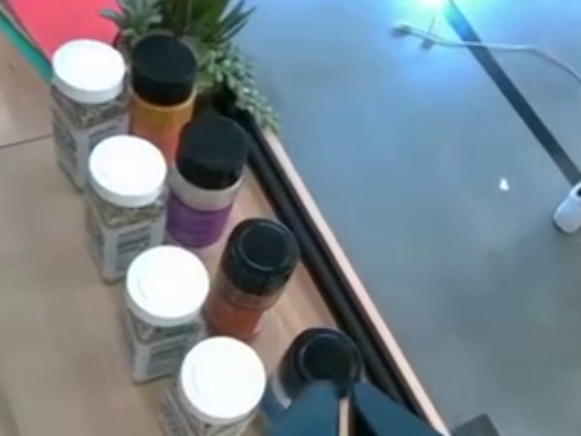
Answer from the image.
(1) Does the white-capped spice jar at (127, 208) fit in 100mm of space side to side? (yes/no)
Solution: yes
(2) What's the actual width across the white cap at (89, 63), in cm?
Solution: 4.4cm
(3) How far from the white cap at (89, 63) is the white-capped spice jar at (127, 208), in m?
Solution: 0.104m
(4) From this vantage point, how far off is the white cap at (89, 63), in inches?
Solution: 15.5in
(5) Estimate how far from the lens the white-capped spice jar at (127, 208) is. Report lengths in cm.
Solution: 37.4cm
